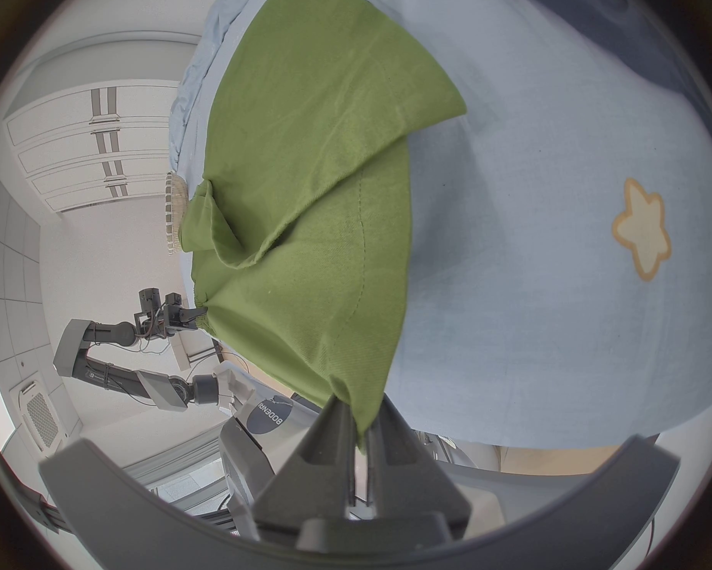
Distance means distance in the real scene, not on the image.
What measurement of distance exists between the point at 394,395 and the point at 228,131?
309 mm

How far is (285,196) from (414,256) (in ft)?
0.331

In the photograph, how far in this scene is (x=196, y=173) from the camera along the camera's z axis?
38.6cm

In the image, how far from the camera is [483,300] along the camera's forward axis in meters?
0.083

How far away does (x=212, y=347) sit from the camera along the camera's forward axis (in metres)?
2.860

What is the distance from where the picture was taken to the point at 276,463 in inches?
6.72

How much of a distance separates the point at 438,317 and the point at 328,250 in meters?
0.065

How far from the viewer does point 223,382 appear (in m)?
0.419

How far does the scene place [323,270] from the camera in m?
0.100

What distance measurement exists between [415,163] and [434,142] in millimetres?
14

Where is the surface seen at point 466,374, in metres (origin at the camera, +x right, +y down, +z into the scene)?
(0.060, 0.048, 0.093)

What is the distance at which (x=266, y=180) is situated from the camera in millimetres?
144

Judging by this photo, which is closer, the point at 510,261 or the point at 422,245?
the point at 510,261

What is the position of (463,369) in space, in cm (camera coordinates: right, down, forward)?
(5.8, 4.5, 9.4)

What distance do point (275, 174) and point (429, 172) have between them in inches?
4.48

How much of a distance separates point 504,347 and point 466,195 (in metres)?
0.073

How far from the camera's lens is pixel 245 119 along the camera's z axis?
0.482 feet

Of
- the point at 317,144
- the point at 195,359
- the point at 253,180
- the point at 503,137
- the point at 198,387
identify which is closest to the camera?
the point at 503,137

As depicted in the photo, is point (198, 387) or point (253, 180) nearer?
point (253, 180)

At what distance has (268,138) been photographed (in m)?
0.135

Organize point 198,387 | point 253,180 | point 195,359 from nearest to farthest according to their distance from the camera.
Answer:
point 253,180
point 198,387
point 195,359

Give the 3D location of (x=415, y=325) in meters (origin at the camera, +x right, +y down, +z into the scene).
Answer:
(0.033, 0.022, 0.108)

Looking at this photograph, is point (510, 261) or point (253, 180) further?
point (253, 180)
